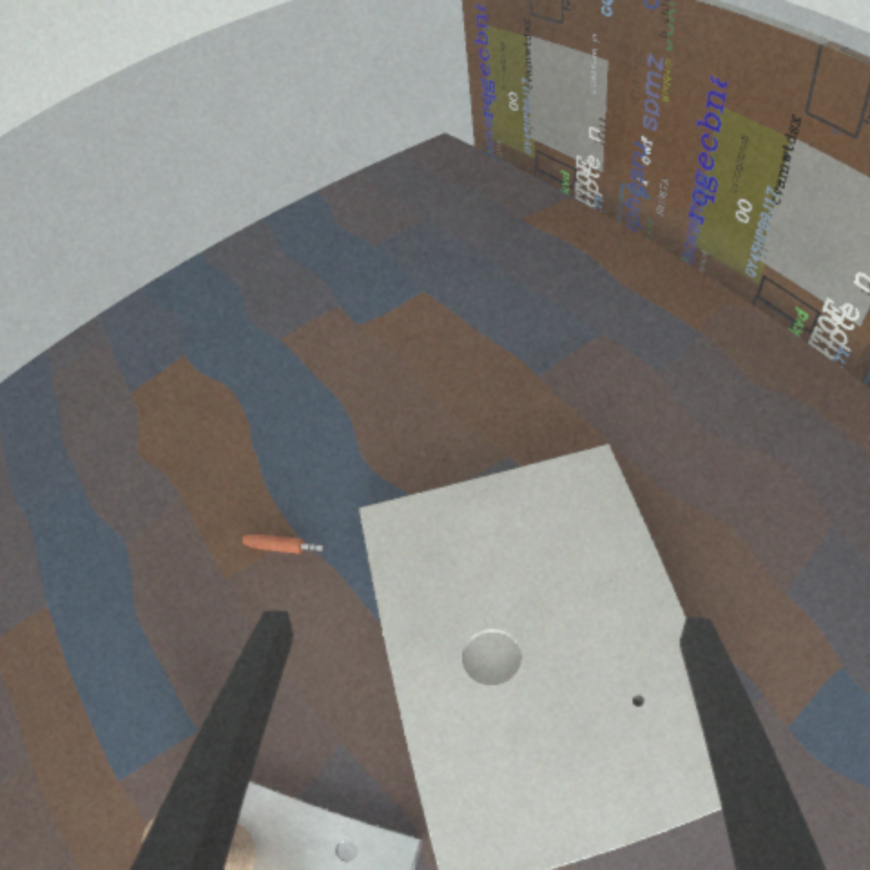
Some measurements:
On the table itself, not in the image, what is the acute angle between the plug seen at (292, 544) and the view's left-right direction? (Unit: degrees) Around 9°.
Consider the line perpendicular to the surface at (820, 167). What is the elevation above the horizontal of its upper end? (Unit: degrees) Around 0°.
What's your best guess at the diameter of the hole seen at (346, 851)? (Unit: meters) Around 0.011 meters.
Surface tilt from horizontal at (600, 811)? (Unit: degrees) Around 0°.
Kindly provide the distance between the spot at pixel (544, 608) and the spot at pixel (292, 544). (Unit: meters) Around 0.146 meters.
